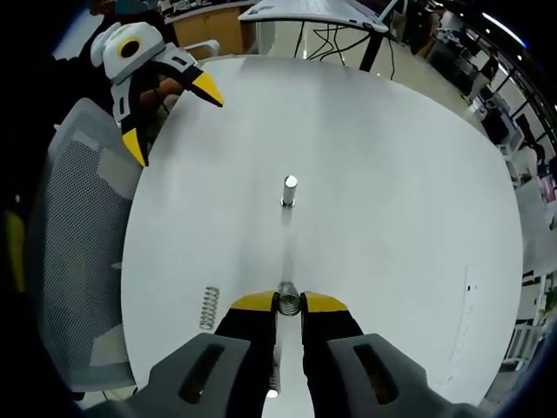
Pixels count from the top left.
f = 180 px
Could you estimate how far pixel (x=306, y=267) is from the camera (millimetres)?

197 millimetres

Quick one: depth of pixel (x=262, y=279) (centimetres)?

19.1 centimetres

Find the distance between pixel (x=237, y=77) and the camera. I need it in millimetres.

287 millimetres

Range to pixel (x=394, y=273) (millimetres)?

197 millimetres

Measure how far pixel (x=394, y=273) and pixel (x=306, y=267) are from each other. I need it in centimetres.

11.7 centimetres

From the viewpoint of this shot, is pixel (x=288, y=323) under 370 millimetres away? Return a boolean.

True

